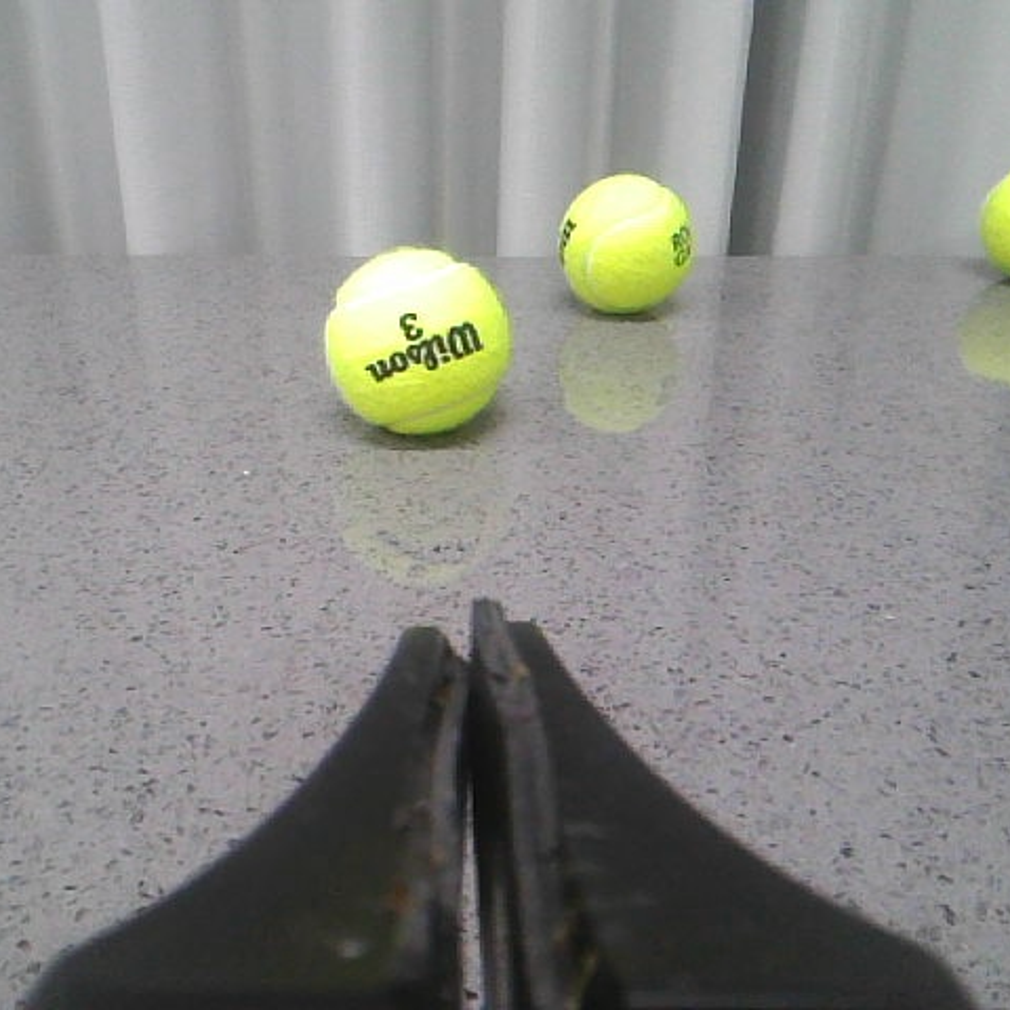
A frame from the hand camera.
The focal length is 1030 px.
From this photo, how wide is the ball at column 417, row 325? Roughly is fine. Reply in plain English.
Best guess: 63 mm.

